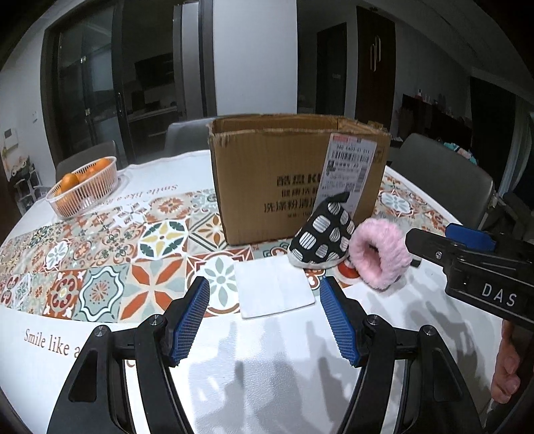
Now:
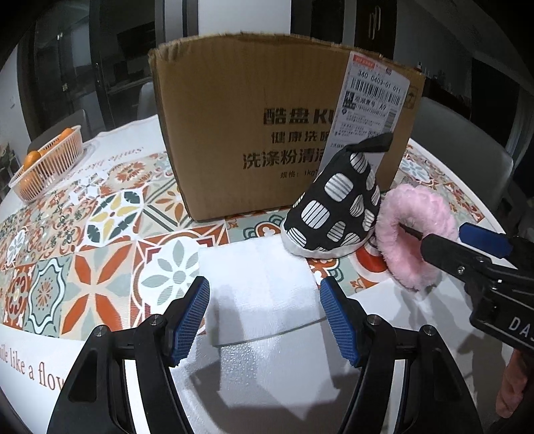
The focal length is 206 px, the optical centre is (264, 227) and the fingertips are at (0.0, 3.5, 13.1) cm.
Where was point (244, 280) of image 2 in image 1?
[263, 281]
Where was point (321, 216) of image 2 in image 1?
[311, 241]
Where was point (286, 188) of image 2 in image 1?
[291, 224]
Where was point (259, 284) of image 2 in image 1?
[273, 283]
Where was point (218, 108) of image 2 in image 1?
[250, 177]
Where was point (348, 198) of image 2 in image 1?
[328, 230]
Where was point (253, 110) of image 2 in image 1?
[270, 177]
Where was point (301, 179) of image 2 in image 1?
[301, 218]
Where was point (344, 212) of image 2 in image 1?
[326, 239]
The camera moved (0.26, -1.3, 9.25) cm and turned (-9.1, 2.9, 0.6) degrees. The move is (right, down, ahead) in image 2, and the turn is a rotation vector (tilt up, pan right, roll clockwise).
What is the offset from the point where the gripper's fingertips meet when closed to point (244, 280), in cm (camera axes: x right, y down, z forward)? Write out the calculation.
In image 1: (263, 281)
Lens distortion: small
With the camera's turn undone = (263, 281) rotated by (9.1, -2.9, -0.6) degrees = (253, 247)
Parallax in y = 247 - 280 = -33 px
Pixels from centre = 247 - 227 = 20 px
Depth = (focal length * move down - pixels from centre * move ahead) / parallax = (206 * (-1.3) - 20 * 9.25) / (-33) = (-267.8 - 185) / (-33) = -452.8 / (-33) = 13.7 cm
Right of the camera ~ -1.4 cm
Down from the camera ~ 3.7 cm
Offset = (right, down, depth) - fingertips = (-1.4, 3.7, 13.7) - (0.0, 3.5, 13.1) = (-1.4, 0.2, 0.6) cm
Between the fingers? maybe
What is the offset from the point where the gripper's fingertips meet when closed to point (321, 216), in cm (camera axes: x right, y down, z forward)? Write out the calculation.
In image 1: (311, 241)
Lens distortion: small
With the camera's turn undone = (311, 241) rotated by (9.1, -2.9, -0.6) degrees = (300, 208)
Parallax in x = 300 - 321 = -21 px
Pixels from centre = 300 - 264 = 36 px
Depth = (focal length * move right - pixels from centre * move ahead) / parallax = (206 * 0.26 - 36 * 9.25) / (-21) = (53.56 - 333) / (-21) = -279.44 / (-21) = 13.3 cm
Right of the camera = (x - centre x) * depth / focal length = (321 - 264) * 13.3 / 206 = 3.7 cm
Down from the camera = (y - centre y) * depth / focal length = (216 - 227) * 13.3 / 206 = -0.7 cm
Offset = (right, down, depth) - fingertips = (3.7, -0.7, 13.3) - (0.0, 3.5, 13.1) = (3.7, -4.2, 0.2) cm
Between the fingers? no
